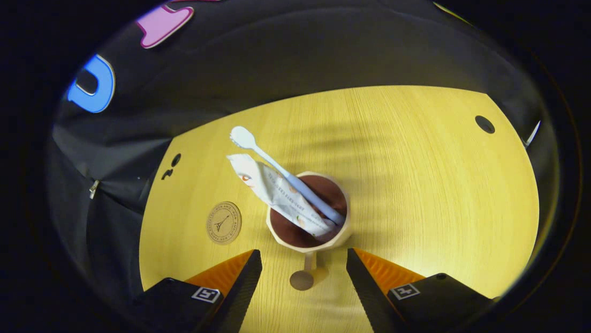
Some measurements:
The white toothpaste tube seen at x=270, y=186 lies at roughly 5.3 in from the camera.
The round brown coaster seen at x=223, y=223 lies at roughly 11.1 in from the camera.
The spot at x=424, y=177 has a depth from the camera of 7.9 in.
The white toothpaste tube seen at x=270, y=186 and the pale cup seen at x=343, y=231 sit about 2.8 in from each other.
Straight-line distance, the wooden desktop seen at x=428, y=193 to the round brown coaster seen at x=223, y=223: 13.5 in.
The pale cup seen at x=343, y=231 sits 4.9 in from the camera.
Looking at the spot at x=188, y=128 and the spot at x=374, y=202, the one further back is the spot at x=188, y=128.
